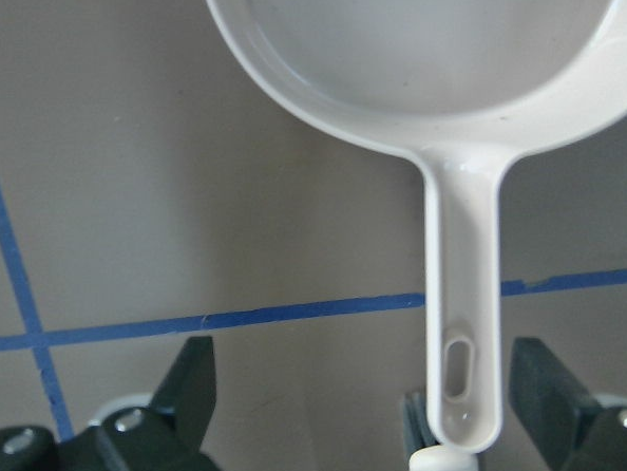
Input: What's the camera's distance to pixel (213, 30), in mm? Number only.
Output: 249
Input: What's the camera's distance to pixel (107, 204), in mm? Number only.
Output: 266
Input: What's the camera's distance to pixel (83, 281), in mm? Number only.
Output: 275
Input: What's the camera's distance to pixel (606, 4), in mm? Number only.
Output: 249
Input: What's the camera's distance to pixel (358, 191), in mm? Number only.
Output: 273
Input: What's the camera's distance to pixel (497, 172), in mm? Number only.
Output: 203
